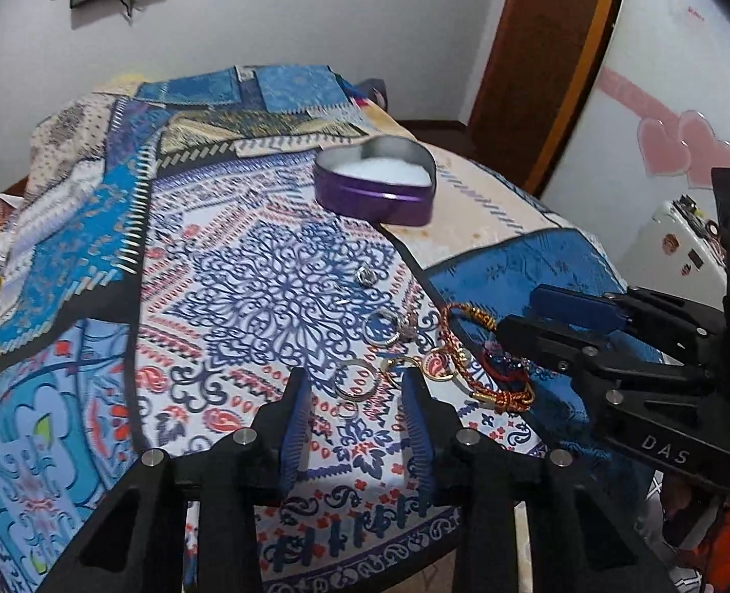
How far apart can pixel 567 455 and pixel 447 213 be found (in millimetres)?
211

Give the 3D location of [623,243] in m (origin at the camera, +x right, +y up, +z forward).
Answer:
(0.912, 0.186, 0.823)

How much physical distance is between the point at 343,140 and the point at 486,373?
11.35 inches

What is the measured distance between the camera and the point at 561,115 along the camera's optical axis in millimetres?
849

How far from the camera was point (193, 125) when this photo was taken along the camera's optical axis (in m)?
0.274

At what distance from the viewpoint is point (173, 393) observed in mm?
108

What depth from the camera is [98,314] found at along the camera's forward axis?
12.4cm

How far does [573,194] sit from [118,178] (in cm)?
131.1

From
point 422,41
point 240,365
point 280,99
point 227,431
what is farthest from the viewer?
point 422,41

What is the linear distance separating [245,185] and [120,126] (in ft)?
1.150

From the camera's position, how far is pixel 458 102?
185.8 cm

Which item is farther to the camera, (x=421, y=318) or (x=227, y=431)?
(x=421, y=318)

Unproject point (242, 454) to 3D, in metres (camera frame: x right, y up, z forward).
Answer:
(-0.031, -0.041, 0.070)

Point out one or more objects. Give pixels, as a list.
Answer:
- small rings (357,385)

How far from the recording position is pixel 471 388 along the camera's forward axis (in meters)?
0.145

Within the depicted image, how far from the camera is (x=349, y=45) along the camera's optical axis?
1.205m

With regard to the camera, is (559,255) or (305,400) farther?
(559,255)

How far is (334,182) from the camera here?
220 mm
